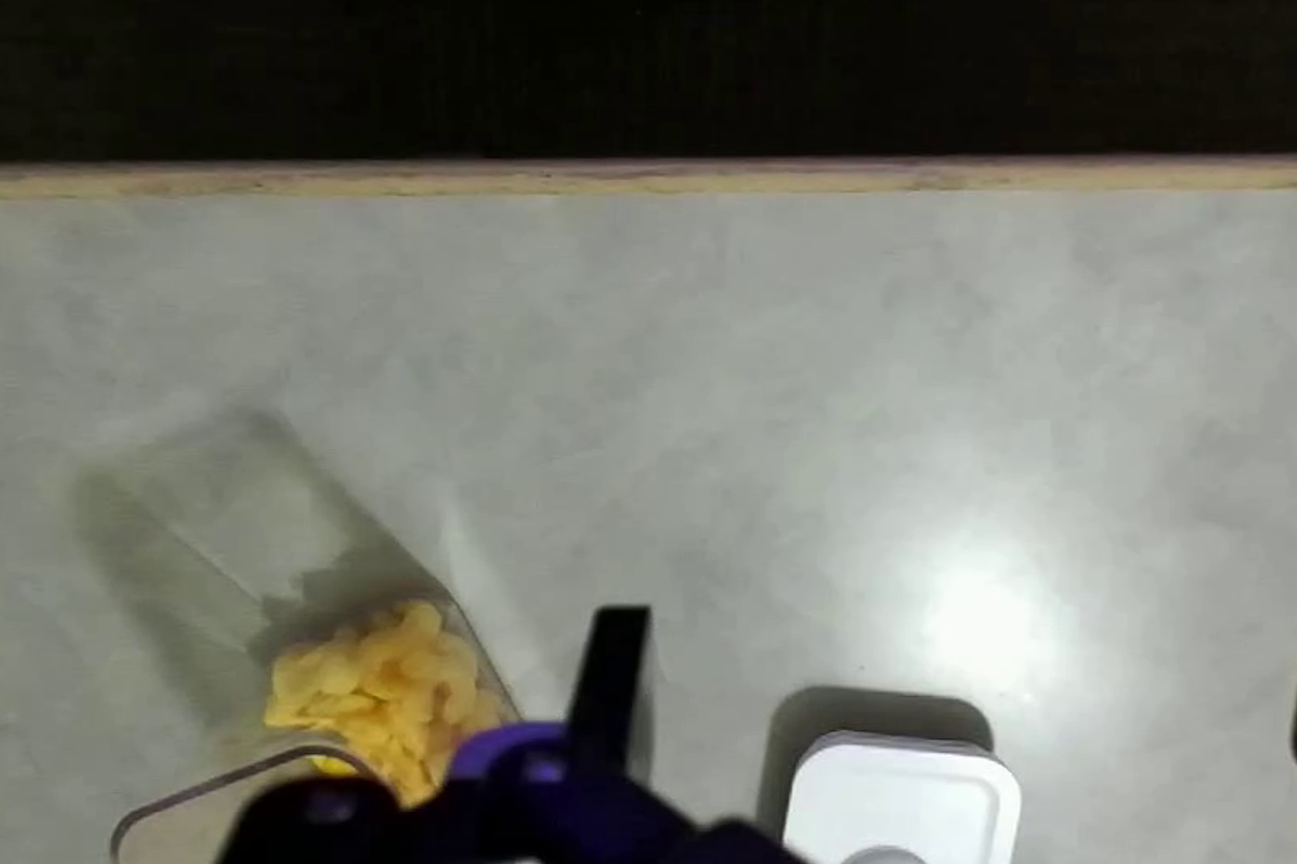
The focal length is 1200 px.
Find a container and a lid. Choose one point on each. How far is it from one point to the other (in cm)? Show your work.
Container: at (209, 781), depth ≈ 55.0 cm
Lid: at (935, 797), depth ≈ 54.7 cm
Difference across the image ≈ 33.2 cm
Depth difference = 55.0 - 54.7 = 0.3 cm
Straight-line distance = sqrt(difference across the image^2 + depth difference^2) = sqrt(33.2^2 + 0.3^2) = 33.2 cm
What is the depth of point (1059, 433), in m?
0.528
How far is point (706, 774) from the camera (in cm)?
57.8
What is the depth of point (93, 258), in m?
0.489
